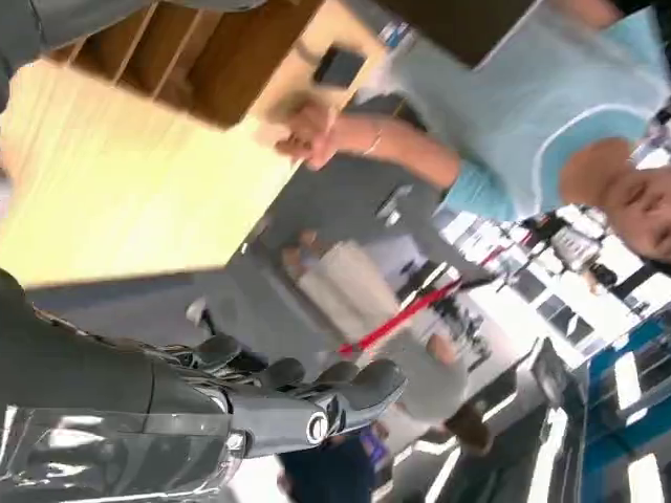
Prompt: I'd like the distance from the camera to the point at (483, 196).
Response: Approximately 90.4cm.

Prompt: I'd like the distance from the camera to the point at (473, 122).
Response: Approximately 89.5cm.

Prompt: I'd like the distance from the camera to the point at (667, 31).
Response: Approximately 177.2cm.

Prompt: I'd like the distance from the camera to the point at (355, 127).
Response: Approximately 70.5cm.

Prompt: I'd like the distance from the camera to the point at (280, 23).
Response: Approximately 30.0cm.

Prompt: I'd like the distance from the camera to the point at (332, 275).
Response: Approximately 285.4cm.

